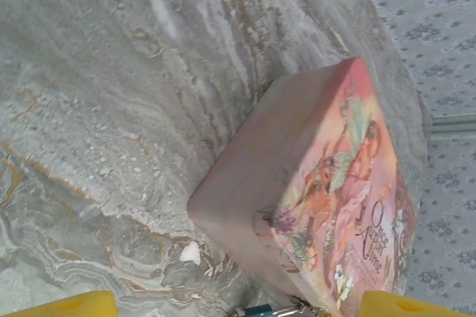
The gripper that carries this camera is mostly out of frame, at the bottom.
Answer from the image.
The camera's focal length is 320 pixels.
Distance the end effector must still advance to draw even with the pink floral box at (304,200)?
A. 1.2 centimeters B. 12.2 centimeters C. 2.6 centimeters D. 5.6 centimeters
B.
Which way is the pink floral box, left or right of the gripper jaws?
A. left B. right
B.
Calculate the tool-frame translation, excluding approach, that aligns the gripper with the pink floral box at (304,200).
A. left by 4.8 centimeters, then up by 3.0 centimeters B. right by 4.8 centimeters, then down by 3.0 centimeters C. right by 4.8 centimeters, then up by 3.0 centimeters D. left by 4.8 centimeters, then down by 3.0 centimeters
B.
